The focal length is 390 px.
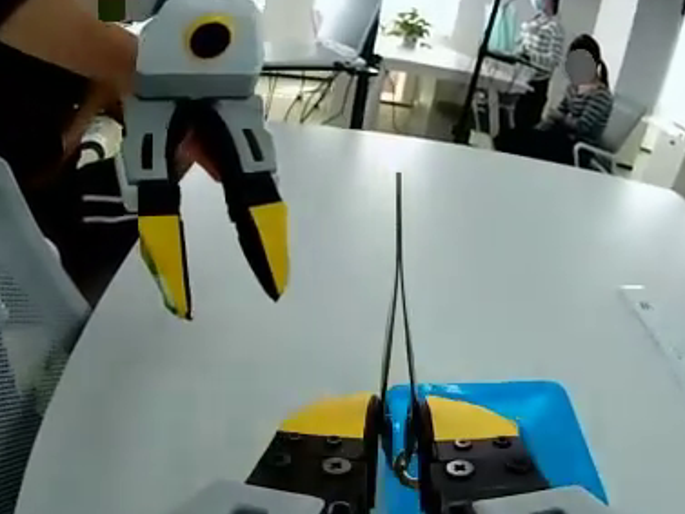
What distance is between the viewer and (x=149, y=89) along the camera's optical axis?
18.4 cm

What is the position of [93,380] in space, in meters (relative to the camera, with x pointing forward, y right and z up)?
(0.236, -0.191, -0.095)

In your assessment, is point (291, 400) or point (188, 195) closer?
point (291, 400)

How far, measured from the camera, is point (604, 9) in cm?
285.7

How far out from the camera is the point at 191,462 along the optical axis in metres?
0.207

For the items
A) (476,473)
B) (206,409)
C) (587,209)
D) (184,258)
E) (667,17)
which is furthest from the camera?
(667,17)

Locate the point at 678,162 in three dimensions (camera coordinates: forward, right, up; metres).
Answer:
(2.004, 2.506, 0.672)

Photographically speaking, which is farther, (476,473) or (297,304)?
(297,304)

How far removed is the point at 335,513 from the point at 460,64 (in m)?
2.555

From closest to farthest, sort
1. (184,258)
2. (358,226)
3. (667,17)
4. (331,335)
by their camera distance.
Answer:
(184,258), (331,335), (358,226), (667,17)

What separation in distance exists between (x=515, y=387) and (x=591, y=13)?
481.1cm

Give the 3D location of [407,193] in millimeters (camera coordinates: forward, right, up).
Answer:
(529, 91, 89)

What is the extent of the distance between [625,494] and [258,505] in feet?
0.946

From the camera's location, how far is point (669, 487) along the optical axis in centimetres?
18.0

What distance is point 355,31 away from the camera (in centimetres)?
74.2

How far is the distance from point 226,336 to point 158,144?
166 millimetres

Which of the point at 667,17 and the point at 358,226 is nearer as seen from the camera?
the point at 358,226

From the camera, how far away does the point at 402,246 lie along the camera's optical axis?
42.4 cm

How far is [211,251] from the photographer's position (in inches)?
14.86

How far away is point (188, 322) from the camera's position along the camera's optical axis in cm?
30.0

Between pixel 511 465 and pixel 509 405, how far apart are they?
0.184 m

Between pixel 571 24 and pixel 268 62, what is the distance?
13.964ft

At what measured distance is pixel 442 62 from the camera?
2097 mm
